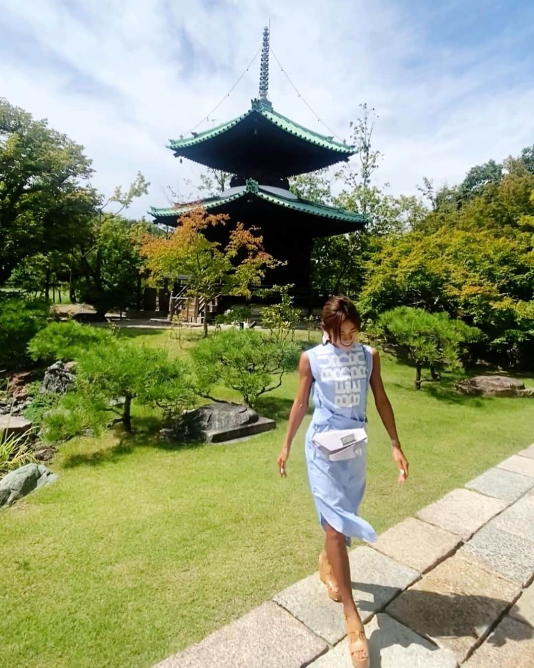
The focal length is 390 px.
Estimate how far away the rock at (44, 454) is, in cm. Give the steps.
Edges: (33, 452), (56, 452)
Actual size ≈ 25.8 cm
Size in pixels = 56 - 33 = 23 px
Depth = focal length * actual size / size in pixels = 390 * 25.8 / 23 = 437.5 cm
